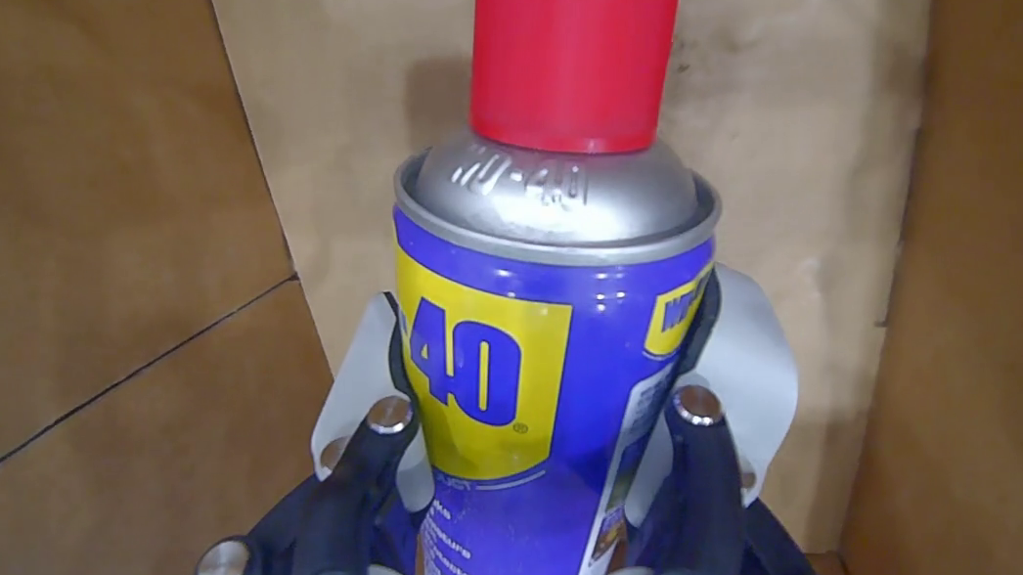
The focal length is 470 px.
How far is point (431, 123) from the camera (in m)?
0.156
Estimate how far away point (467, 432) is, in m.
0.095
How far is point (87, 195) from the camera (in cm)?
11.7
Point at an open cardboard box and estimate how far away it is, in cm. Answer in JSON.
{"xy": [61, 143], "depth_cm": 11.0}
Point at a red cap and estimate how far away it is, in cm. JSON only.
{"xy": [573, 55], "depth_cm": 6.8}
